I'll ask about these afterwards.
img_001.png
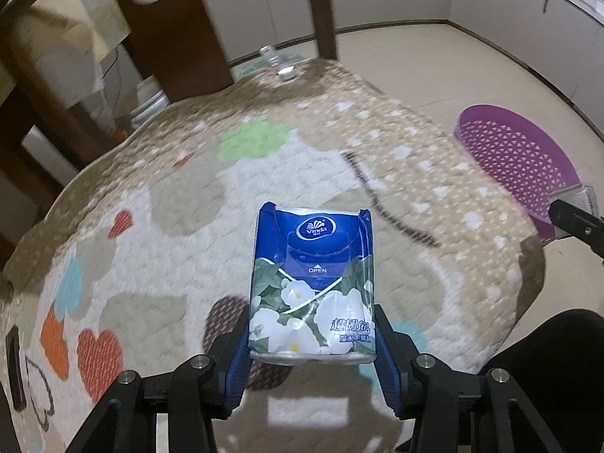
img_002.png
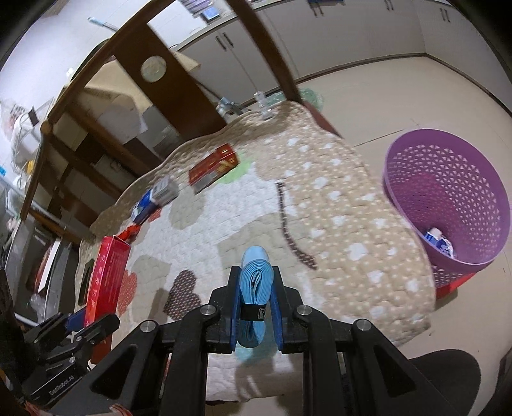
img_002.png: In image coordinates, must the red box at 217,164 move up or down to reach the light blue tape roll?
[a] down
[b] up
a

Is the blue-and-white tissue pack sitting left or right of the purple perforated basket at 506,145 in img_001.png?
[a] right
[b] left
b

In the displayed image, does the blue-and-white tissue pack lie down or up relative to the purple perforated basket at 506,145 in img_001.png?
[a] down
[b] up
a

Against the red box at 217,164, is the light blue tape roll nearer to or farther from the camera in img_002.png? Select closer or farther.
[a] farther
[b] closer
b

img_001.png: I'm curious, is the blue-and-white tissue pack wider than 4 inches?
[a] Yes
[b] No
b

